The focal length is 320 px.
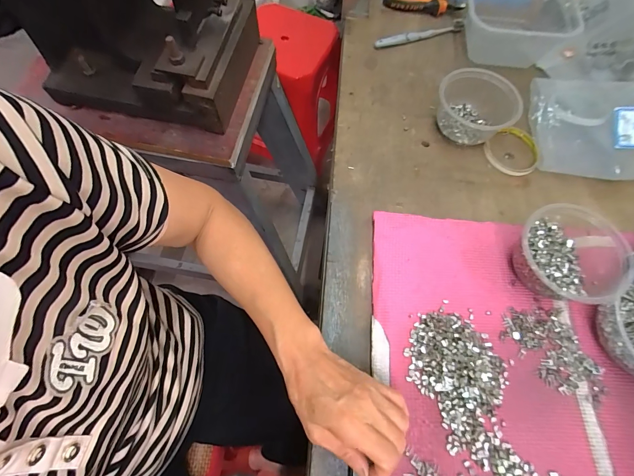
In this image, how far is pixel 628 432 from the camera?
1.098ft

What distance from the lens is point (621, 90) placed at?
499 mm

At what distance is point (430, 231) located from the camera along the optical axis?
42.3cm

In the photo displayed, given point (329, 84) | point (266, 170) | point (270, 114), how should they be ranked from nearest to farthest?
point (270, 114) → point (266, 170) → point (329, 84)

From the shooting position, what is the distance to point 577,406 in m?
0.345

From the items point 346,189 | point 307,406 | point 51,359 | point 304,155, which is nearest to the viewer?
point 51,359

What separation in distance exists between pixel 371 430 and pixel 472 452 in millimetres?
132

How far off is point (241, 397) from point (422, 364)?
339 millimetres

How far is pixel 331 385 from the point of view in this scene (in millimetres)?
291

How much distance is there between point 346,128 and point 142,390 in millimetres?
430

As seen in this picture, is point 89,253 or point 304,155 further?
point 304,155

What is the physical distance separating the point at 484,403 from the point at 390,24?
2.039 ft

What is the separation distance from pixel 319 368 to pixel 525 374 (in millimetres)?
235

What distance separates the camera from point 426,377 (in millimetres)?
349

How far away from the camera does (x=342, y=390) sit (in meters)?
0.286

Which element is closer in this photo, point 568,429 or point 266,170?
point 568,429

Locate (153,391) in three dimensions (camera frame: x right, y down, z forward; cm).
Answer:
(-18.6, 17.4, 36.7)

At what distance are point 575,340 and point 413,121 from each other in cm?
36.3

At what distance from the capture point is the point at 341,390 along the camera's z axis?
286 millimetres

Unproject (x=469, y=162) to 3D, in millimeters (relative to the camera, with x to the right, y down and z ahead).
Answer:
(227, -112, 478)

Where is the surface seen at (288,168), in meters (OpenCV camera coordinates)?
(-0.087, -0.218, 1.005)

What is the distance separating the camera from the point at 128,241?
273 millimetres

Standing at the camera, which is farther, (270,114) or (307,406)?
(270,114)
